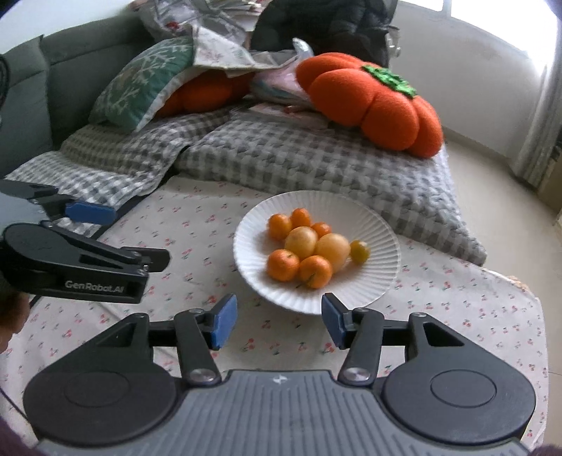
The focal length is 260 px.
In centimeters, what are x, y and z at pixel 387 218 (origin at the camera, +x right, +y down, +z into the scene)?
(17.6, -3.3, 39.9)

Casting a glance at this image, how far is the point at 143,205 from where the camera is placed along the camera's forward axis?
43.9cm

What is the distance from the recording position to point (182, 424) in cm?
3.9

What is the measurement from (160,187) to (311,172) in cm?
29.5

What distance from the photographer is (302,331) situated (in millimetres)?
284

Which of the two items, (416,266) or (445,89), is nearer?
(416,266)

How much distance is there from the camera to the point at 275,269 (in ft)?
0.963

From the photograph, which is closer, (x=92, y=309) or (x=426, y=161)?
(x=92, y=309)

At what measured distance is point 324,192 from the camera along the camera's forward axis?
1.314 feet

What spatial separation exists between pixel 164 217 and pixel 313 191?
0.831ft

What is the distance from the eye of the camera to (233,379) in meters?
0.056

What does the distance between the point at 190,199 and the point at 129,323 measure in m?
0.393

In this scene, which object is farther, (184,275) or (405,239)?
(405,239)

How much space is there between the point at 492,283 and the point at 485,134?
2.144 metres

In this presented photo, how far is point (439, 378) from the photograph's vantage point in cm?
4.9

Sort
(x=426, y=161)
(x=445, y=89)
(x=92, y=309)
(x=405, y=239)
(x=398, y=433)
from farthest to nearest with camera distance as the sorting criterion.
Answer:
(x=445, y=89) → (x=426, y=161) → (x=405, y=239) → (x=92, y=309) → (x=398, y=433)

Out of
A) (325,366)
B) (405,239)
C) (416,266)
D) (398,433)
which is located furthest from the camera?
(405,239)

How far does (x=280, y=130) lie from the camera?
508 millimetres

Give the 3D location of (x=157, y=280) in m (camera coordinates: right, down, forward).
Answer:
(-0.167, 0.058, 0.327)

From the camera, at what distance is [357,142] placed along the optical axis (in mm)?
489

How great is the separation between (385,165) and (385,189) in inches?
2.43

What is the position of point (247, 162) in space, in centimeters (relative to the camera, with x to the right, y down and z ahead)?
(-5.7, -13.7, 45.4)

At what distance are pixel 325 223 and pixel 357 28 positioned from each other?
102.6 centimetres
